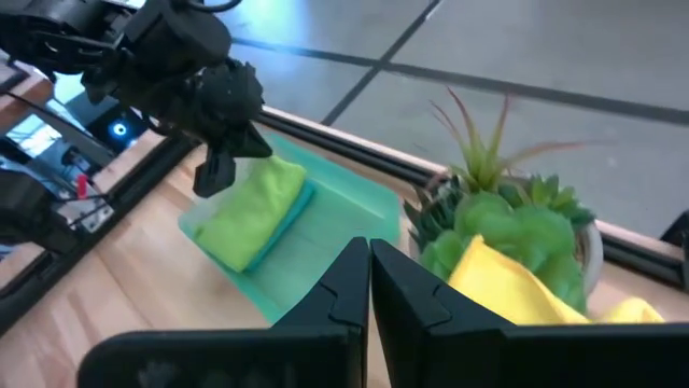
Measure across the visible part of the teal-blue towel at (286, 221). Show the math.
Physical span: about 13.9 cm
Opposite edges: (257, 266), (312, 184)
Span in the image = sqrt((312 - 257)^2 + (266 - 184)^2) = 99 px
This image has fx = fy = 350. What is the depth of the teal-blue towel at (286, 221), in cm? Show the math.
Distance = focal length * physical span / span in the image = 350 * 13.9 / 99 = 49.1 cm
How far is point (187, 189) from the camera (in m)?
0.617
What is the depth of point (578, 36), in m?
1.745
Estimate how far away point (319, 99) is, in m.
2.117
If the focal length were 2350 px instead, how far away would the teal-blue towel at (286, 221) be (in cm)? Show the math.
Distance = focal length * physical span / span in the image = 2350 * 13.9 / 99 = 329.9 cm
